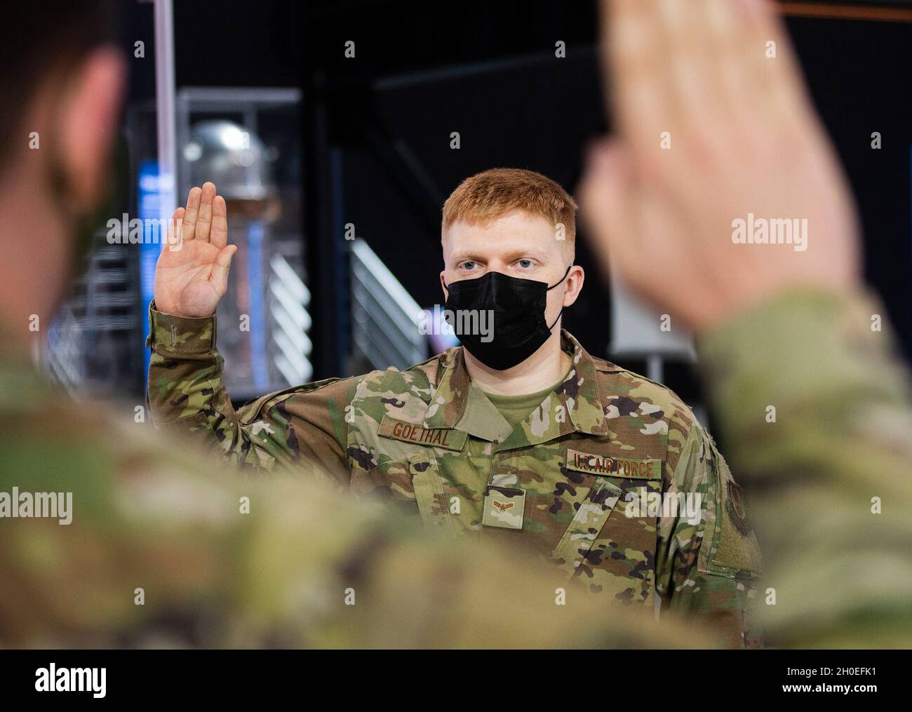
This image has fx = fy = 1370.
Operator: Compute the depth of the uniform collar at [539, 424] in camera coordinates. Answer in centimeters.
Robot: 165.8 centimeters
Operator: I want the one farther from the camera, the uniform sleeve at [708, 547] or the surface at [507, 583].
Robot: the uniform sleeve at [708, 547]
